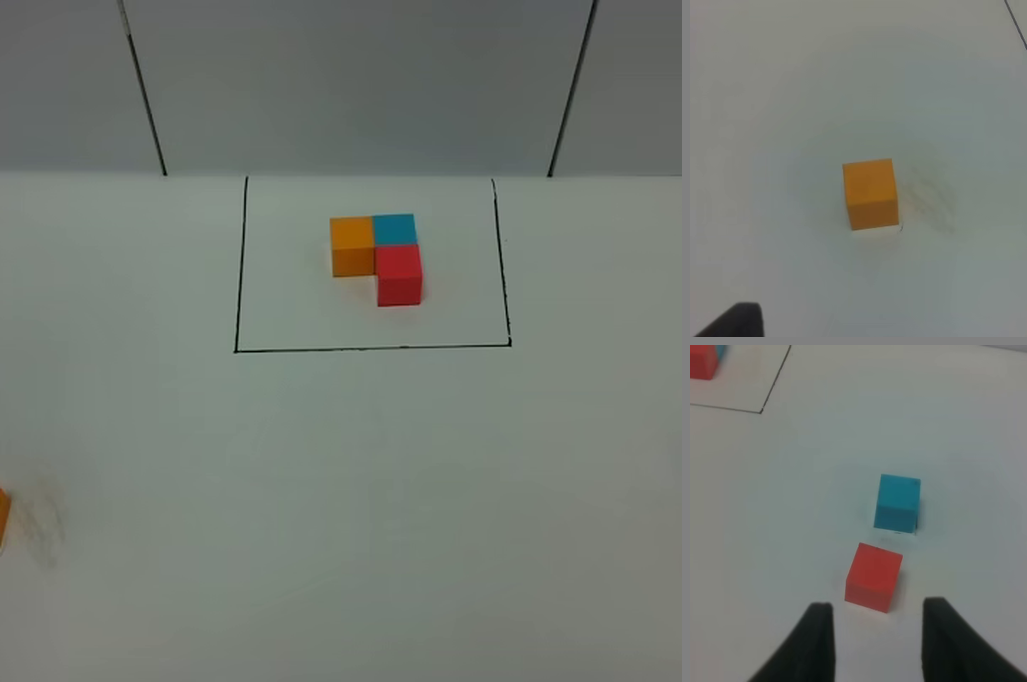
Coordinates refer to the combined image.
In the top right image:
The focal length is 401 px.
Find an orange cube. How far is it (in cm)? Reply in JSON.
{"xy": [869, 194], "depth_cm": 27.7}
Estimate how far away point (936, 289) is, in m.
0.291
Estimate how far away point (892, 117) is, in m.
0.373
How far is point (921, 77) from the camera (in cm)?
39.7
